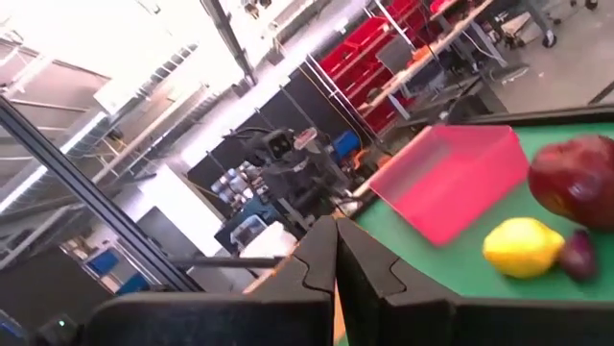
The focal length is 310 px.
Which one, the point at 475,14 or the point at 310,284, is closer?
the point at 310,284

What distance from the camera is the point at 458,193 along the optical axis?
0.406 metres

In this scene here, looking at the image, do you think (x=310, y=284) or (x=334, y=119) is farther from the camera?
(x=334, y=119)

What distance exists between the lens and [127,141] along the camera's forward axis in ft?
13.525

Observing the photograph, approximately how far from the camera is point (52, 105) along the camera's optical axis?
335.2cm

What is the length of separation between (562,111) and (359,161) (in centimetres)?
189.5

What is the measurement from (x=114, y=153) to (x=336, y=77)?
3148mm

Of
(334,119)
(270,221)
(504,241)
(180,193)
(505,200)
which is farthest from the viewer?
(180,193)

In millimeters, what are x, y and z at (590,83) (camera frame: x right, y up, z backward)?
(1984, 645, -2172)

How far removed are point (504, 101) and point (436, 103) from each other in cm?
108.4

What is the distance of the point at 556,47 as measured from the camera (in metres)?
3.045

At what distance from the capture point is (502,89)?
3.185m

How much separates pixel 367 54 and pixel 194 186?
3127 millimetres

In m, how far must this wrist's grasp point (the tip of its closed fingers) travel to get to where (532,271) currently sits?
0.276

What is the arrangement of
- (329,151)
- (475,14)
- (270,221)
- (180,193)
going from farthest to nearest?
(180,193) → (475,14) → (270,221) → (329,151)

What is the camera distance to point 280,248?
249.3 cm

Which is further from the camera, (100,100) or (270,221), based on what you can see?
(100,100)

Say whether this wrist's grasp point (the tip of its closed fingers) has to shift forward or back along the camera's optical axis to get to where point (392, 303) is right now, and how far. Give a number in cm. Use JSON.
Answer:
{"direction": "back", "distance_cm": 5.3}

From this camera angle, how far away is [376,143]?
14.015 ft

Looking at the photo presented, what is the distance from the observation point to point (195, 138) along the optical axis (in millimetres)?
4603

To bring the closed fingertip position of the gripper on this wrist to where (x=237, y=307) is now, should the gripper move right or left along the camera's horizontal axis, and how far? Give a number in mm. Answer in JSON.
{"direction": "left", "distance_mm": 19}

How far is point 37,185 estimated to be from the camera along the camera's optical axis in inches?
136.83

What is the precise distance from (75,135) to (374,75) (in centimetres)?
372.1

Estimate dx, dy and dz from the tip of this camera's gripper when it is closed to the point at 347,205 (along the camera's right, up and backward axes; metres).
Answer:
(0.087, -0.056, -0.666)

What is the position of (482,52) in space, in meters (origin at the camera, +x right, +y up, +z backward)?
(2.205, 1.555, -3.924)

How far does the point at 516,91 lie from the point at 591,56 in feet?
1.838

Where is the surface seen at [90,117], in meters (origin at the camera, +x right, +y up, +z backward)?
(-2.502, 0.656, -3.542)
